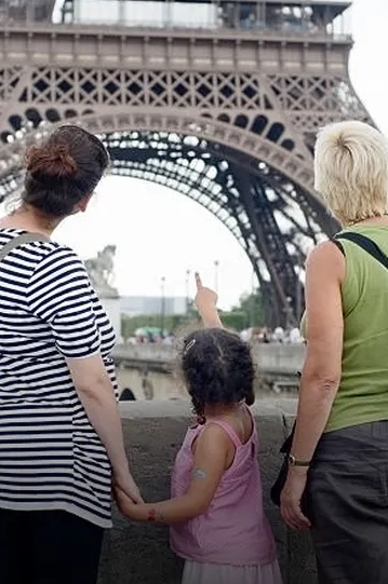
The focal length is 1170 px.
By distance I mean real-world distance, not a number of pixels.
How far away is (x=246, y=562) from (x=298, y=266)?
40.4 m

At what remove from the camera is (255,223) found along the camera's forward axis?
4262 centimetres

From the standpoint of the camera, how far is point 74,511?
9.74ft

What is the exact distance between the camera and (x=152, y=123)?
1341 inches

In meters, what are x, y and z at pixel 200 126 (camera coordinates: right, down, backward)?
(0.19, -4.84, -34.49)

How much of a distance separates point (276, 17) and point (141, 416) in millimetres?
34037

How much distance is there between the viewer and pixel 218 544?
3186mm

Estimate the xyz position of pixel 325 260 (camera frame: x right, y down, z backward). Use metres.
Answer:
(0.34, -0.08, -2.98)

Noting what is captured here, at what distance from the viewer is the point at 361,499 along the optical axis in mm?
2962

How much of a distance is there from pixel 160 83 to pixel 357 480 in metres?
32.6

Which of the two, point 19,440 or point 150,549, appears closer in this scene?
point 19,440

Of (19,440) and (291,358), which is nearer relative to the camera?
(19,440)

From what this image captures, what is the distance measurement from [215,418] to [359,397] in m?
0.42

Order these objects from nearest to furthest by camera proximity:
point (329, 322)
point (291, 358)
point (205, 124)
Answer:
point (329, 322) → point (291, 358) → point (205, 124)

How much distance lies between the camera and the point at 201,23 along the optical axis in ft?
119

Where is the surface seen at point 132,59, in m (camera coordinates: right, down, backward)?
(-1.82, -6.88, -34.98)

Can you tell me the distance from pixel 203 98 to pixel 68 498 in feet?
107

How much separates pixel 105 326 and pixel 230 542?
691 millimetres

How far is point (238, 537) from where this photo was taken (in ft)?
10.5

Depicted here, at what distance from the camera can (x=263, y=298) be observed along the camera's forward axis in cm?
4893

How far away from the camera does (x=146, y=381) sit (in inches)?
1291

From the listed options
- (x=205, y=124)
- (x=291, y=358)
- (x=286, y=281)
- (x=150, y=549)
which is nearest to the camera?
(x=150, y=549)

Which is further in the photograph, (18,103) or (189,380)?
(18,103)
